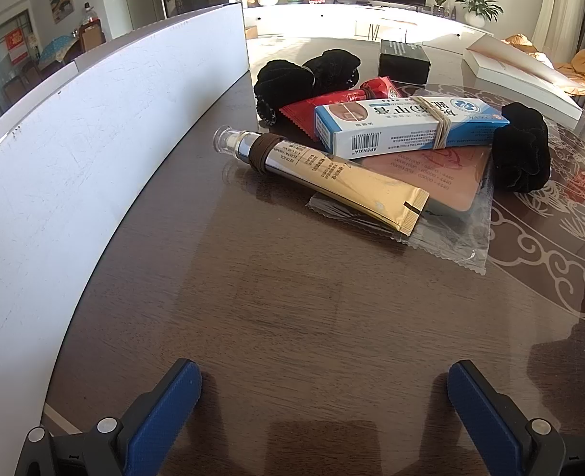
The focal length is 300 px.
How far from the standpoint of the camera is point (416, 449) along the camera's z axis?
82mm

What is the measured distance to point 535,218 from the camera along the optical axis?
0.151 metres

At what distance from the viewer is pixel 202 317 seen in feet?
0.420

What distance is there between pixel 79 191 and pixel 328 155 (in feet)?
0.490

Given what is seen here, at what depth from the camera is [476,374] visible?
8.1cm

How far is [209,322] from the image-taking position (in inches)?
4.97

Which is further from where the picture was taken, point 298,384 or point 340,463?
point 298,384

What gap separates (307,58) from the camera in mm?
370

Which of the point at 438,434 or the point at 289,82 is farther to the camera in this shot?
the point at 289,82

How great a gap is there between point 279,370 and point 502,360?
0.100 meters

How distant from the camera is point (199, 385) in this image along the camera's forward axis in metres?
0.104

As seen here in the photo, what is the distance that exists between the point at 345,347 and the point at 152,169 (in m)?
0.190

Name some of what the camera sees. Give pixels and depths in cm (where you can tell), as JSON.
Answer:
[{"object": "gold tube", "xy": [329, 175], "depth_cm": 15.5}, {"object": "red sachet", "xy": [303, 114], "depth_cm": 20.8}, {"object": "blue-and-white box", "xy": [405, 125], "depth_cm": 16.5}, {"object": "white board", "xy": [65, 161]}, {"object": "clear-wrapped pink packet", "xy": [430, 181]}]

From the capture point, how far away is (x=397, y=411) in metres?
0.094

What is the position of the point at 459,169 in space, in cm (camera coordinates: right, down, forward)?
(10.6, -4.8, 16.5)

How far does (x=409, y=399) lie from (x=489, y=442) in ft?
0.136

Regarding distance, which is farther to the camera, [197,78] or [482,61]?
[482,61]

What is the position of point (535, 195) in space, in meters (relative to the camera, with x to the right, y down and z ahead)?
(0.181, -0.040, 0.166)
